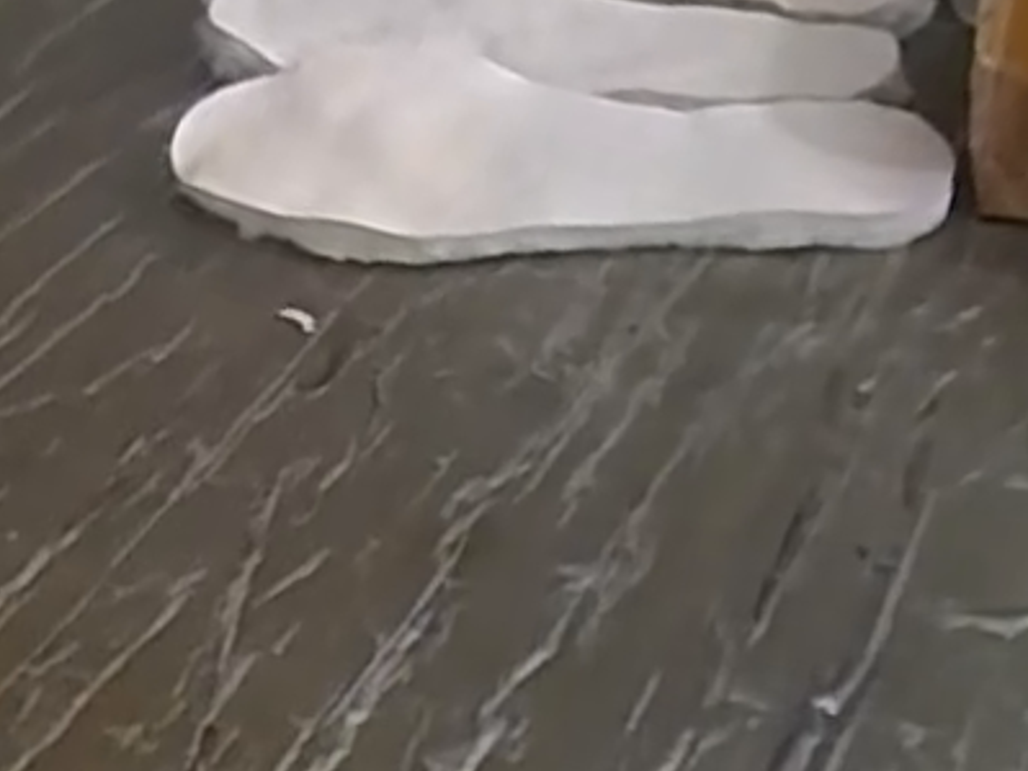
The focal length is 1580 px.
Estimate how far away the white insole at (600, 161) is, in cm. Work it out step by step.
Endpoints: (170, 171), (942, 137)
Physical size ≈ 26.8 cm
Size in the image = sqrt((942 - 170)^2 + (171 - 137)^2) = 773 px
Distance from the camera = focal length * physical size / size in the image = 1580 * 26.8 / 773 = 54.8 cm
